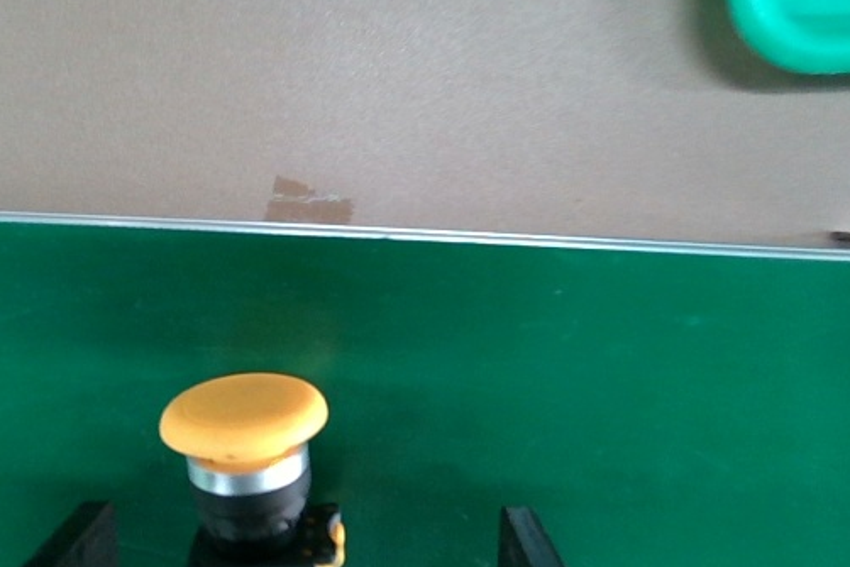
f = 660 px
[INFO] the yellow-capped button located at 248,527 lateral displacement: Left: 13 millimetres
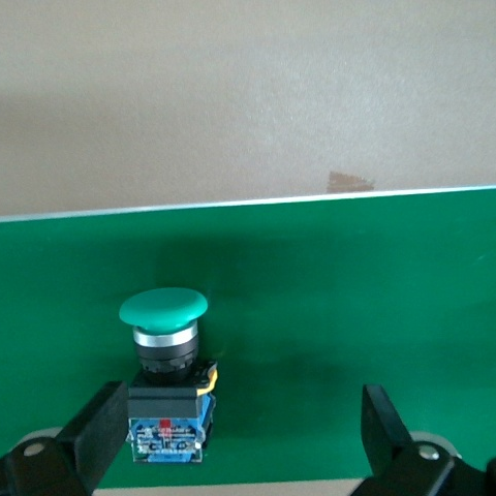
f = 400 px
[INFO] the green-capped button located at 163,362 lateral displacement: Left: 38 millimetres
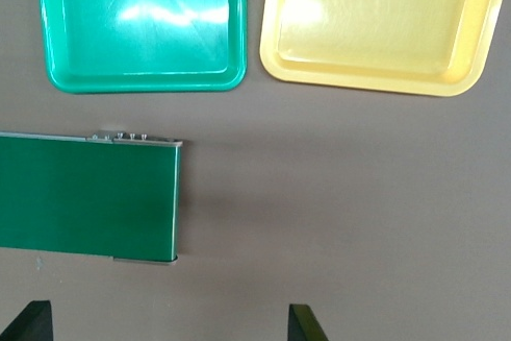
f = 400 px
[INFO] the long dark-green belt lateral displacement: Left: 209 millimetres
